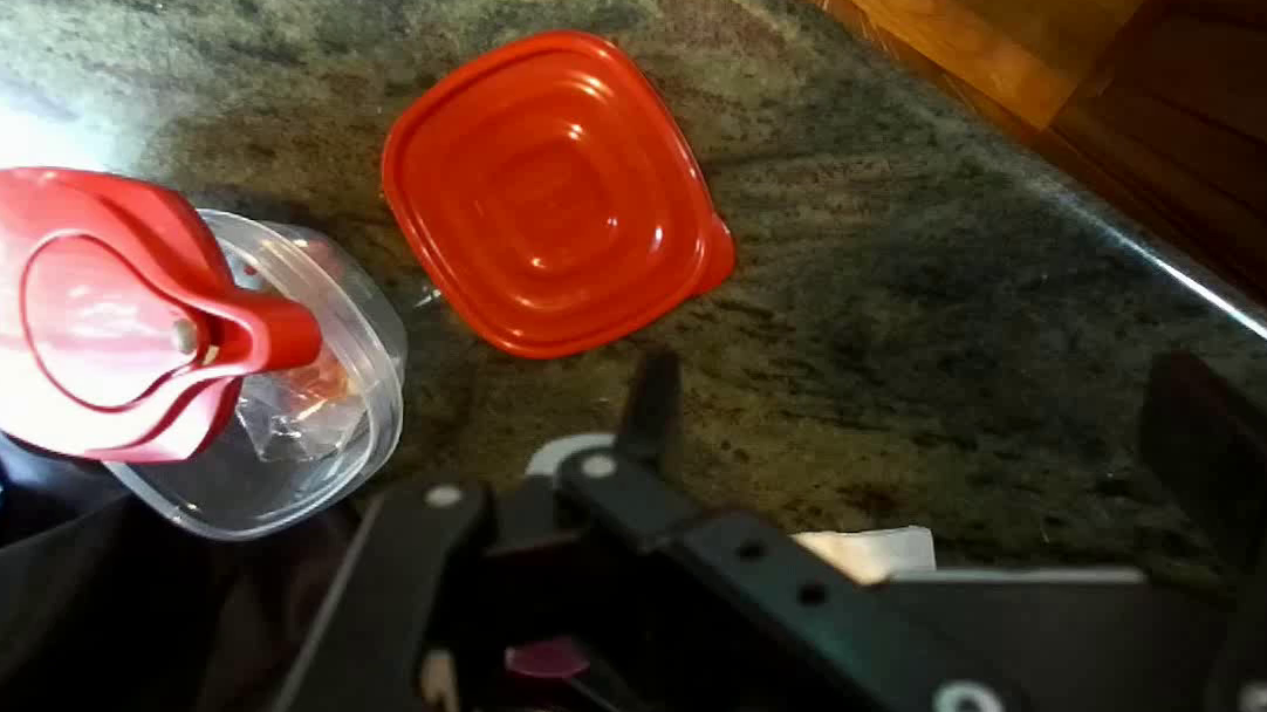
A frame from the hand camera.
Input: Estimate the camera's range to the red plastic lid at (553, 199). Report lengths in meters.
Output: 0.45 meters
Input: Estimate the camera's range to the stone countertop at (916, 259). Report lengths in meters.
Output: 0.44 meters
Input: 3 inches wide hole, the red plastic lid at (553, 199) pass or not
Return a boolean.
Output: false
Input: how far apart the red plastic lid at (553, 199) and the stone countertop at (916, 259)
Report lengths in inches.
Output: 8 inches
